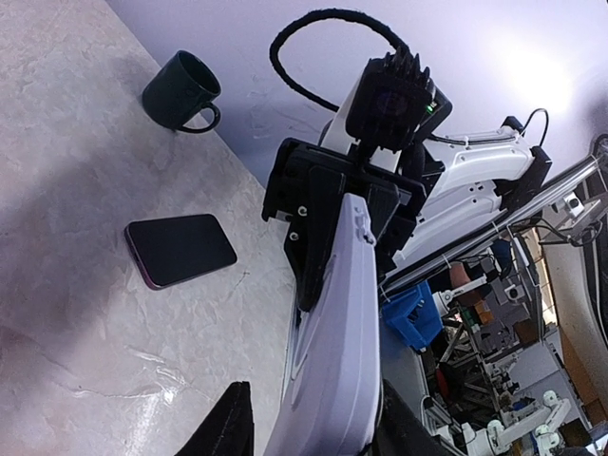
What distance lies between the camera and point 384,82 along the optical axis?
5.63 inches

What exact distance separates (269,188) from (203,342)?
0.178m

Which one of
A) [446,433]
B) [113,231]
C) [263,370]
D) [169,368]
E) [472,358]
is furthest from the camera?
[472,358]

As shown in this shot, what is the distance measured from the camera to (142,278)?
0.922ft

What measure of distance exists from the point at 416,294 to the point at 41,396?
0.784 metres

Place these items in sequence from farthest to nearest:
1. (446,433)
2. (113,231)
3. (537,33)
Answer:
(446,433) → (537,33) → (113,231)

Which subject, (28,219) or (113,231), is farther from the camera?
(113,231)

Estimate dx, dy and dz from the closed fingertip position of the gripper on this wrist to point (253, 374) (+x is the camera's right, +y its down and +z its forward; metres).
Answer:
(-0.057, 0.106, 0.241)

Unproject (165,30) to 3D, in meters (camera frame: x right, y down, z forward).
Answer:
(-0.273, -0.389, 0.542)

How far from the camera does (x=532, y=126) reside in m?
0.601

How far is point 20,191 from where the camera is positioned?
0.661ft

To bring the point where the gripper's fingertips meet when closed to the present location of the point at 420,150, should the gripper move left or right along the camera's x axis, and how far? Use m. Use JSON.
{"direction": "right", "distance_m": 0.095}

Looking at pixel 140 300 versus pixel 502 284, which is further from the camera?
pixel 502 284

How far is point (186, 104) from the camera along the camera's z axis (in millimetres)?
417

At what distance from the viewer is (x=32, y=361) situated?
15.5 cm

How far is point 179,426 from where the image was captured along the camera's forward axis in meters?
0.225

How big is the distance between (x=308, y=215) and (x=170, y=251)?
0.194m

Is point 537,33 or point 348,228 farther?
point 537,33

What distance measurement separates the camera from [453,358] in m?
3.371

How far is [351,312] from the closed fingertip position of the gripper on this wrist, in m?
0.031

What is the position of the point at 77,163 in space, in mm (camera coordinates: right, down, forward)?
(-221, -63, 270)

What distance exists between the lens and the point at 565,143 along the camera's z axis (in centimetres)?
60.9

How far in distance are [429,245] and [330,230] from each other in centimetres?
65.7

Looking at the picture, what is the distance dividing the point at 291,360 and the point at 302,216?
261 mm

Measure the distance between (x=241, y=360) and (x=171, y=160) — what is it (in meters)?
0.269

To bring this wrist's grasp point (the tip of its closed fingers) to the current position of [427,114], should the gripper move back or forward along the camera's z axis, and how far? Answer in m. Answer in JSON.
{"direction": "forward", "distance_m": 0.059}

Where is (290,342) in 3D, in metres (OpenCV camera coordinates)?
(-0.019, 0.150, 0.427)
